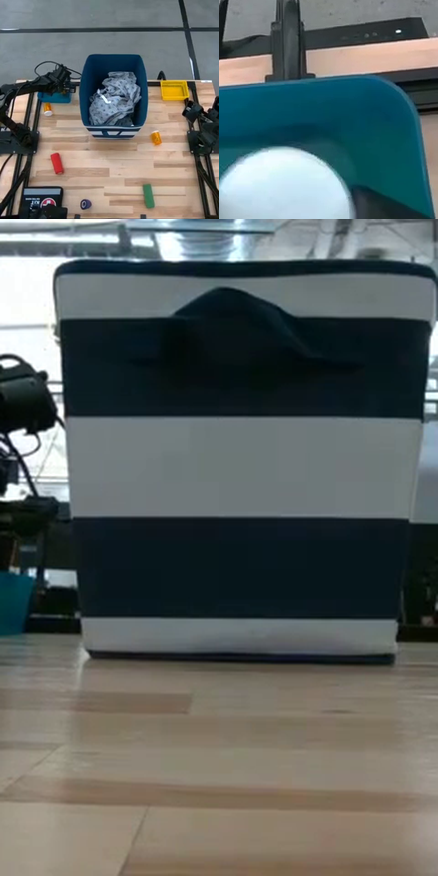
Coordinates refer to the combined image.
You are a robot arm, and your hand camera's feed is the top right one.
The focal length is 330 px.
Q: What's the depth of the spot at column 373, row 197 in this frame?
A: 9.7 centimetres
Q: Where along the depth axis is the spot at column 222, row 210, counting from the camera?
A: 9.3 centimetres
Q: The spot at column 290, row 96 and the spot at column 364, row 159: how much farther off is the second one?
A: 3.3 centimetres
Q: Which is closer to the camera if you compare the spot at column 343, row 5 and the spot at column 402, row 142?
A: The spot at column 402, row 142
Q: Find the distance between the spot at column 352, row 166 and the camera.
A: 16.9 centimetres
